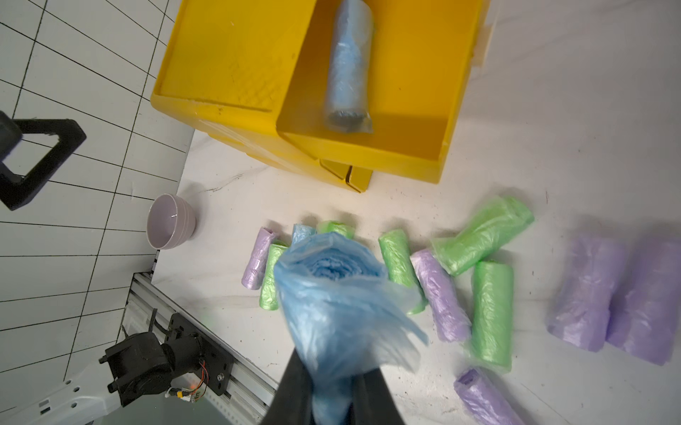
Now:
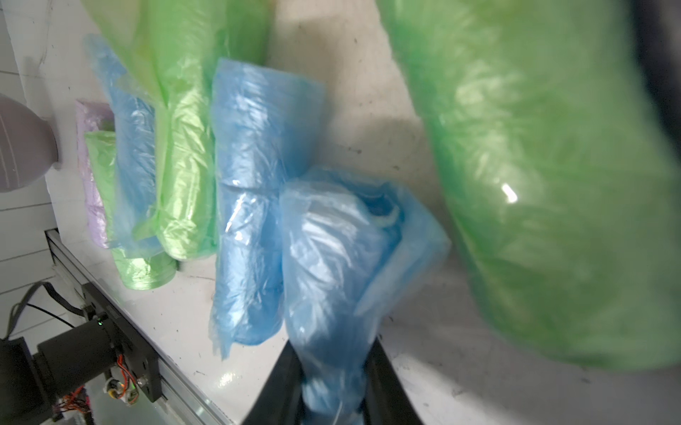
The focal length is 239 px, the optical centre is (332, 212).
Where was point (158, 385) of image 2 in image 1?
[226, 382]
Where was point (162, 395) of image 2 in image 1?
[225, 391]
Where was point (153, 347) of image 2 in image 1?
[232, 355]
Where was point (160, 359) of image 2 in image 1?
[236, 363]
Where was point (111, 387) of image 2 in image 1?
[178, 389]
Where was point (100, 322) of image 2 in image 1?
[195, 337]
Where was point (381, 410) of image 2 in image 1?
on the gripper
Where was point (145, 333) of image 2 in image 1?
[229, 345]
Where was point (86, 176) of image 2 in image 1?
[253, 256]
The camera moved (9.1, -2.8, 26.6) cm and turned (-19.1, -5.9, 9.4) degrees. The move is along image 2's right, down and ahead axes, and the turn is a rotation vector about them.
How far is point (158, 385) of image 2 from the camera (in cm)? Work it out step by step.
In image 1: (226, 382)
Lens distortion: small, but non-square pixels can throw off triangulation
Depth by eye: about 26.8 cm
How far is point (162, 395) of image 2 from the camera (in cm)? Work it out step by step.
In image 1: (225, 391)
Lens distortion: small, but non-square pixels can throw off triangulation
Depth by eye: about 27.7 cm
